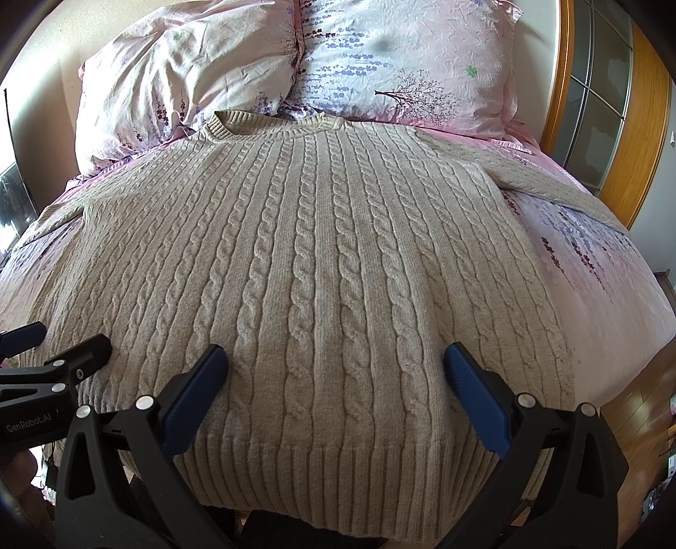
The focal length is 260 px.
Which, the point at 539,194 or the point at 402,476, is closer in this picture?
the point at 402,476

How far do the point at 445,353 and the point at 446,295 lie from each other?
0.04 metres

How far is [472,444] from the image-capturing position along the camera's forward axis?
8.5cm

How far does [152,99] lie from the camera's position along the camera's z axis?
0.28 meters

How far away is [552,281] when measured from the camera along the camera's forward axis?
154 mm

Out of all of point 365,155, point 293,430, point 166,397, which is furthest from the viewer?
point 365,155

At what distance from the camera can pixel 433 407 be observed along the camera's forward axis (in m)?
0.09

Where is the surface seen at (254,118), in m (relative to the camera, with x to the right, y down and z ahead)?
(-0.129, -0.248, 0.338)

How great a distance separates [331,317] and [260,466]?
0.257ft

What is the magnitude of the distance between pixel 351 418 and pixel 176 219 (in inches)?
7.90

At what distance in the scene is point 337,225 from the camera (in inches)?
6.95

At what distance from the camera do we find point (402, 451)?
3.35 inches

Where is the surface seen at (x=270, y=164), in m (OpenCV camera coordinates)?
(-0.070, -0.118, 0.250)

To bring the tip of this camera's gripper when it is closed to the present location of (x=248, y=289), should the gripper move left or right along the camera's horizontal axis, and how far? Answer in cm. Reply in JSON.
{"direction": "left", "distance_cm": 5.0}

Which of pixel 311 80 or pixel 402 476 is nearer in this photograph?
pixel 402 476

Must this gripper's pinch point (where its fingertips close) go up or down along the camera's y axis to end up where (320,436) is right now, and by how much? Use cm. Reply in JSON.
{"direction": "down", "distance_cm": 2.8}

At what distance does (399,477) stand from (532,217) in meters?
0.26

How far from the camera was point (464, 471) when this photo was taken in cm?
7.9

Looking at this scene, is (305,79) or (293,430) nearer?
(293,430)

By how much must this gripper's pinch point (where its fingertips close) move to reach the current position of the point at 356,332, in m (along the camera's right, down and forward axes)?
(0.008, -0.010, -0.008)

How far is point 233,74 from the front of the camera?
29.2 centimetres

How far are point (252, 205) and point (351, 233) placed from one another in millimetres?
87

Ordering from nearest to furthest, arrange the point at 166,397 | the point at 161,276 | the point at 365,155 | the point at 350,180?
the point at 166,397 → the point at 161,276 → the point at 350,180 → the point at 365,155

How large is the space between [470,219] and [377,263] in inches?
3.87

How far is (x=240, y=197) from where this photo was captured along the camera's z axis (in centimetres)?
20.8

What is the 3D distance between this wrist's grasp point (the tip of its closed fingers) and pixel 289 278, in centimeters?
4.8

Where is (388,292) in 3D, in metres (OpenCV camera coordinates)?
(0.028, 0.009, 0.138)
